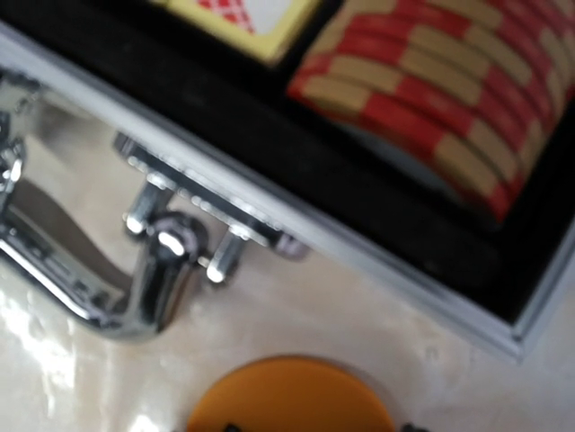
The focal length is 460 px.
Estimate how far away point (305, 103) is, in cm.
6.2
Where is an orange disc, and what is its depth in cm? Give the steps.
Pixel: (282, 393)
Endpoints: (206, 394), (375, 394)
Size in the image = 375 - 206 = 169 px
Physical size ~ 3.6 cm
Distance from the camera = focal length * physical size / size in the image = 460 * 3.6 / 169 = 9.8 cm
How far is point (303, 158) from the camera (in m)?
0.060
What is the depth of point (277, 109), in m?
0.063
